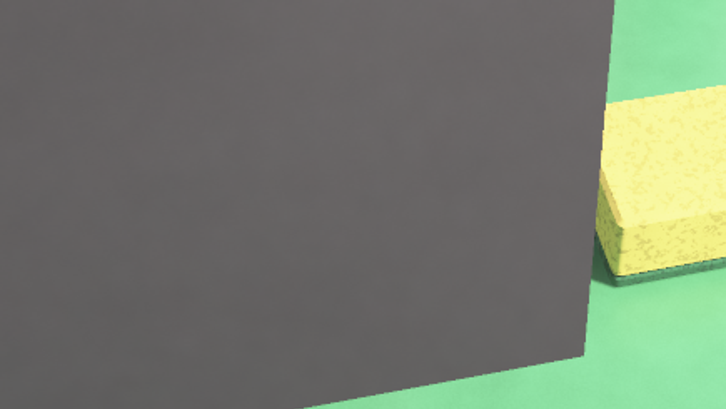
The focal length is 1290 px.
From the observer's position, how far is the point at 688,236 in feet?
1.553

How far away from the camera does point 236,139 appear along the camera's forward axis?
0.262 metres

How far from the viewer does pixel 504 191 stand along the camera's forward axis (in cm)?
28.6

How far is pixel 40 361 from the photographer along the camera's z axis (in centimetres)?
30.5

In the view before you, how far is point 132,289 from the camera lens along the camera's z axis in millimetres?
291

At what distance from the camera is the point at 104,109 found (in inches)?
9.91
